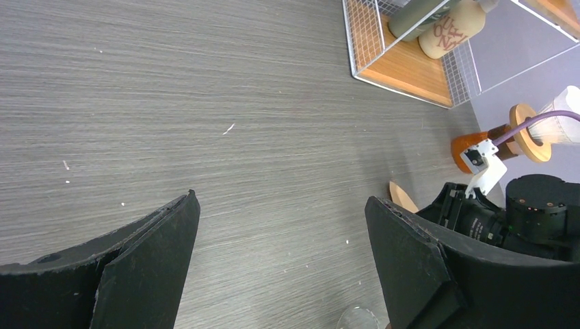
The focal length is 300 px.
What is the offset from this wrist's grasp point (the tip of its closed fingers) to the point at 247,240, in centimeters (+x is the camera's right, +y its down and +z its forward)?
(-5.0, 7.6, 22.4)

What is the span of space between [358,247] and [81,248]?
42.1 centimetres

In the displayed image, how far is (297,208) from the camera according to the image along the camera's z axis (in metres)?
0.422

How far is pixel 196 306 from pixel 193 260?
1.96 inches

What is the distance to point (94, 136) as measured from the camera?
322 mm

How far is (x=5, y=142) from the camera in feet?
0.930

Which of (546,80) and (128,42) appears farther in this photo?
(546,80)

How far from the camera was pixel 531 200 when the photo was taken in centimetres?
30.5

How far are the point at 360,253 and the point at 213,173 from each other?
25.2 cm

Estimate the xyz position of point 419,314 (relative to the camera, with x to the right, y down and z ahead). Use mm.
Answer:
(40, 46, 91)

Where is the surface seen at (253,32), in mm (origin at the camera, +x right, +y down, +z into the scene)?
(-59, -214, 476)

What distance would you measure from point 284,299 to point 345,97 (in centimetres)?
35.3

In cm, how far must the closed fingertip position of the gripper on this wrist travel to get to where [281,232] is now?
26.0

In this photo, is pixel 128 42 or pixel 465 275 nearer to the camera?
pixel 465 275

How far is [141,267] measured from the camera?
0.293ft

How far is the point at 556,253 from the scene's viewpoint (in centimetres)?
31.5

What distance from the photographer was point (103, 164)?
0.319 m

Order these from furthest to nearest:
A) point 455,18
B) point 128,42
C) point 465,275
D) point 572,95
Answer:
1. point 455,18
2. point 572,95
3. point 128,42
4. point 465,275

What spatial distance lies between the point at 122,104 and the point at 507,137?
612 millimetres

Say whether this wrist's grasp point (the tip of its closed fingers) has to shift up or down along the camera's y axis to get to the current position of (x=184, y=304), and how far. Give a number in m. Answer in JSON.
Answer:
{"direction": "down", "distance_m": 0.133}

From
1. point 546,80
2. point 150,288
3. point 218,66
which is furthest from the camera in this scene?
point 546,80

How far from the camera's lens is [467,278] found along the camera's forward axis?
0.067 metres

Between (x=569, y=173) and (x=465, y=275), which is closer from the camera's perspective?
(x=465, y=275)

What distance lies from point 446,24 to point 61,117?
714 millimetres

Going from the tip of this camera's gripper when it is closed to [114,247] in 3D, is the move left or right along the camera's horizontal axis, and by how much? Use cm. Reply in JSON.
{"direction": "left", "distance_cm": 4.5}

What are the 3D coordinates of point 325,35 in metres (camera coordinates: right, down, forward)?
(0.067, -0.246, 0.560)

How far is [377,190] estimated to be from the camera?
0.510m
